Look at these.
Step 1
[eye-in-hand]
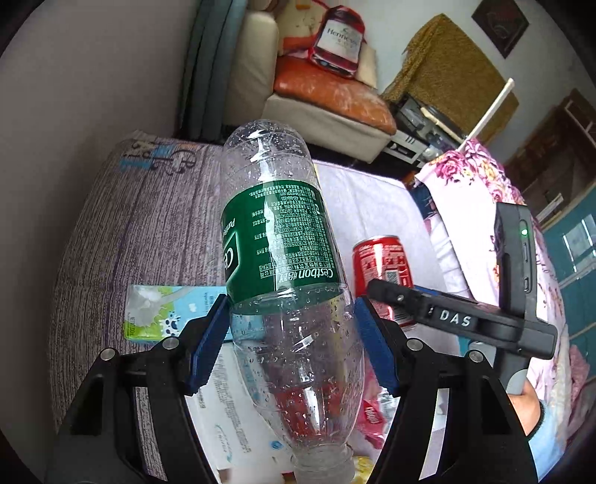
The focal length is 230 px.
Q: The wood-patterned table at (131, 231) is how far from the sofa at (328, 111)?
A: ~920mm
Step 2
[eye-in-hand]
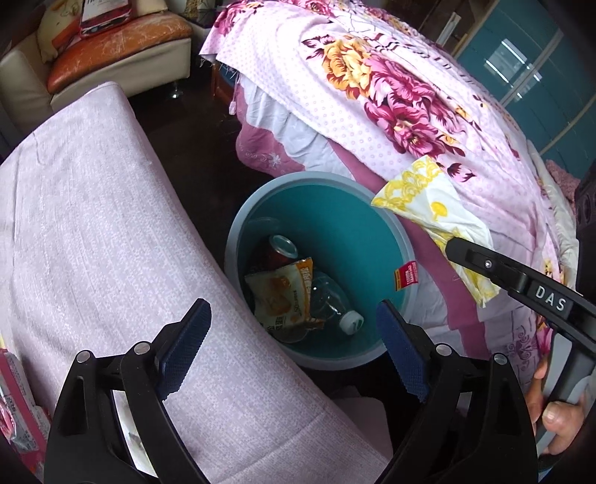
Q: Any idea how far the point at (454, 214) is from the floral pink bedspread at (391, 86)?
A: Straight line: 214mm.
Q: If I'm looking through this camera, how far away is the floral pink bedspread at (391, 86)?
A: It's roughly 234mm from the lens.
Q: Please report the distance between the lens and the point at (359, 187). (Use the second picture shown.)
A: Roughly 294mm.
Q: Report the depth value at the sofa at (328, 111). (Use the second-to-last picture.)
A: It's about 868mm away.
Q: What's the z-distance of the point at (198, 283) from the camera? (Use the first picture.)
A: It's 220mm away.
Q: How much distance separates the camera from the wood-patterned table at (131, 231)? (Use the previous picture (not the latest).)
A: 217mm.
